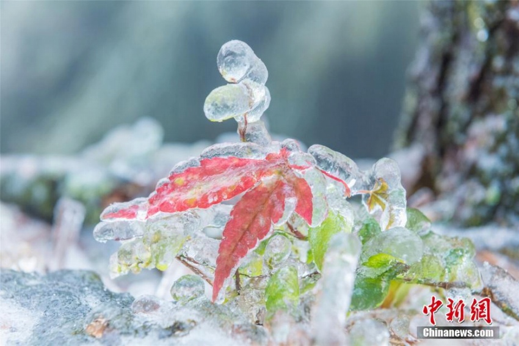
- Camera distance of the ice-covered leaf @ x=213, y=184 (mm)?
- 138 mm from the camera.
